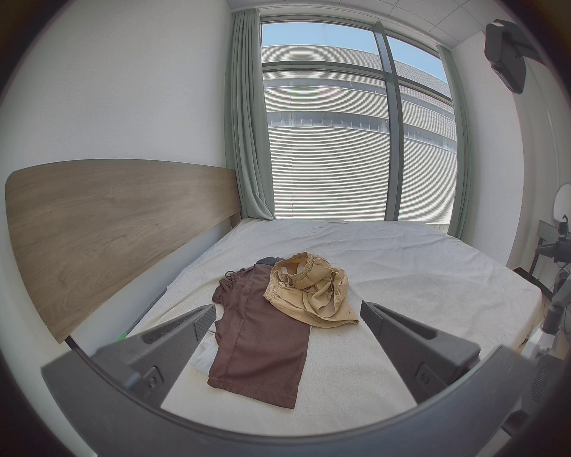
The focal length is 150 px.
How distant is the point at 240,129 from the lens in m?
1.168

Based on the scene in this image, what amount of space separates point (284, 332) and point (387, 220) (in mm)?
1699

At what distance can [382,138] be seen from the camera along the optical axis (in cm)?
131.6

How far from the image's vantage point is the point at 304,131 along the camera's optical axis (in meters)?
1.308

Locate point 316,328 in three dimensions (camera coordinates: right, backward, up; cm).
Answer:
(8.5, -36.9, -27.3)

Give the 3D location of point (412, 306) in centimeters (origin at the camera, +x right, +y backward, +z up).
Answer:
(42.7, -38.9, -26.1)

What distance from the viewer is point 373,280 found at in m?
0.543

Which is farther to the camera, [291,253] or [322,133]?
[322,133]

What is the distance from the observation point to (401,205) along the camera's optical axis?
1.406 m

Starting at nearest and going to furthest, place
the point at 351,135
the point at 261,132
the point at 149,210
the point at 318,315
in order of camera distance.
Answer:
the point at 318,315 → the point at 149,210 → the point at 261,132 → the point at 351,135

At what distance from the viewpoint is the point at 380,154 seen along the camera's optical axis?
4.488 ft

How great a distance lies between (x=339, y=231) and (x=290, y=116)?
3.797ft

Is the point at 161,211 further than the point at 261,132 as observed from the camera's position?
No

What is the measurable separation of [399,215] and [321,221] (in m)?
0.912

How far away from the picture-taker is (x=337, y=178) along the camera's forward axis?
1.440 metres

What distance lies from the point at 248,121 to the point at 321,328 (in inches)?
58.98

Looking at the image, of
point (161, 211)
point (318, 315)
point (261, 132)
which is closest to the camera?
point (318, 315)

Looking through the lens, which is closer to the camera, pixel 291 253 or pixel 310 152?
pixel 291 253

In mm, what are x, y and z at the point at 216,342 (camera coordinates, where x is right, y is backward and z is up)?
(-157, -285, -261)

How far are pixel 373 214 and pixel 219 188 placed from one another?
1544mm

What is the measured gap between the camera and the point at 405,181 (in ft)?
4.364

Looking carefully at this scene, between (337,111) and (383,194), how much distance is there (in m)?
1.002

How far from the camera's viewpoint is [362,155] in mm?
1374
